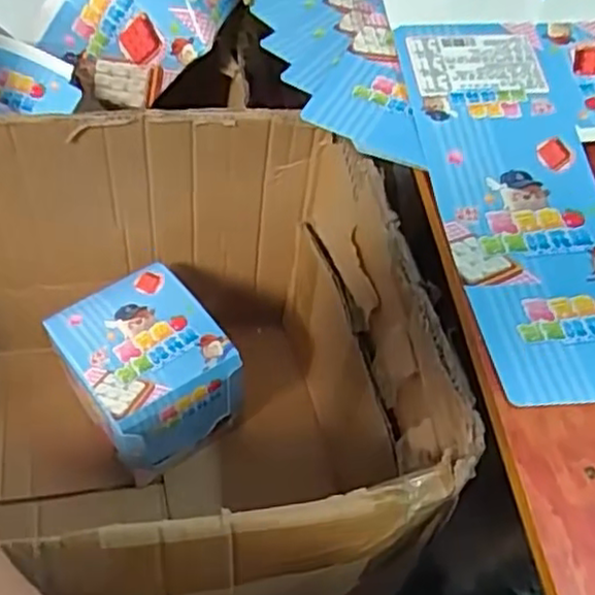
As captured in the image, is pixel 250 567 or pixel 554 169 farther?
pixel 554 169

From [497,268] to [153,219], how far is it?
0.416 m

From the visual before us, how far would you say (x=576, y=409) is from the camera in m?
0.473

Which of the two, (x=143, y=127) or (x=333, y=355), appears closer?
(x=143, y=127)

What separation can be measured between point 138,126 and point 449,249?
330 mm

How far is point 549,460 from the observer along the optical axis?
44.6cm

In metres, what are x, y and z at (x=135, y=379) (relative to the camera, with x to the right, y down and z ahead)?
(-0.161, 0.082, 0.709)

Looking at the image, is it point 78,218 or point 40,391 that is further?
point 40,391

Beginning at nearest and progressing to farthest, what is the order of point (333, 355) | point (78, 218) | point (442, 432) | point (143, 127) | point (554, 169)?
point (442, 432)
point (554, 169)
point (143, 127)
point (78, 218)
point (333, 355)

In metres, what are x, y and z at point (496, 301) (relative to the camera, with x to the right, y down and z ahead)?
(0.146, 0.004, 0.526)

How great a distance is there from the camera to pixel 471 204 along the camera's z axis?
586mm

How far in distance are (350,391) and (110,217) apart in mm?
353

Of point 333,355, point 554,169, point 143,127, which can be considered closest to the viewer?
point 554,169

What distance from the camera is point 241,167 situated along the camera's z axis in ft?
2.599

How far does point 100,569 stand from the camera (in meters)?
0.439

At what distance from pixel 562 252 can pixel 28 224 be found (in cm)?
54.5

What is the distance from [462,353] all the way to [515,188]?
159 millimetres

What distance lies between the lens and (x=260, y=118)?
720 millimetres

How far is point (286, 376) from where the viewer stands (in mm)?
910

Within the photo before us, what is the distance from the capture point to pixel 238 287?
35.16 inches

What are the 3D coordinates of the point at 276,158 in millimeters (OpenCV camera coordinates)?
(-22, -147, 768)

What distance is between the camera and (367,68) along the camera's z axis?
68.4 cm

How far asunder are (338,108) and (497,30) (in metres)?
0.198
